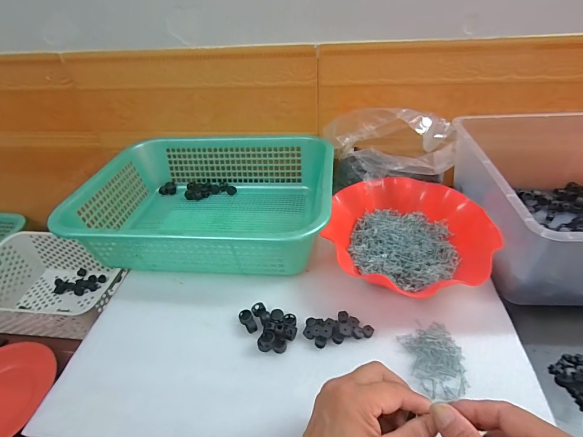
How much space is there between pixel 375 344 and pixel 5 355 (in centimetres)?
65.9

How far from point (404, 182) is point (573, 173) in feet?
1.075

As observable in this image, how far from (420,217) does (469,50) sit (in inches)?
10.35

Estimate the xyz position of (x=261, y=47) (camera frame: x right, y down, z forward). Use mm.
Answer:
(-48, -277, 548)

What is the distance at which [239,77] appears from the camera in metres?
0.584

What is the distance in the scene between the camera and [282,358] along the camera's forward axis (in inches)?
15.61

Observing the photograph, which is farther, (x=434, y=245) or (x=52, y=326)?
(x=52, y=326)

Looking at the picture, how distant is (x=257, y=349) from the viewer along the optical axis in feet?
1.328

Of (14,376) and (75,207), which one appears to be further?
(14,376)

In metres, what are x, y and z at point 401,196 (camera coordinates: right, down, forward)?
(0.178, -0.036, 0.546)

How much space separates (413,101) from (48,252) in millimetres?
878

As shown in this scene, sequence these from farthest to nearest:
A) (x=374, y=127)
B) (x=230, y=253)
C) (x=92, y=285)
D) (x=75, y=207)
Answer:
(x=92, y=285), (x=374, y=127), (x=75, y=207), (x=230, y=253)

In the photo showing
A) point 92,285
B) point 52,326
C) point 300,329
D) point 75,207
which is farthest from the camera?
point 92,285

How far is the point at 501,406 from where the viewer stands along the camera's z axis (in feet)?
0.831

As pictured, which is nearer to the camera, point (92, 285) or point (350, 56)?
point (350, 56)

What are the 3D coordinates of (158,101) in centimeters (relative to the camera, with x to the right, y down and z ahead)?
(-25.6, -22.4, 65.4)

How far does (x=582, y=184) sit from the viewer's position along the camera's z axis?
1.956 ft

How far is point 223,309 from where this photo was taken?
1.459ft

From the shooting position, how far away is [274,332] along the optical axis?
1.320 feet

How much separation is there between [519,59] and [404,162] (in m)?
0.232

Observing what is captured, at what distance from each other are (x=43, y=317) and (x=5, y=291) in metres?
0.175

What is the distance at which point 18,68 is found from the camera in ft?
2.026

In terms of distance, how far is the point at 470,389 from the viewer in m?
0.348
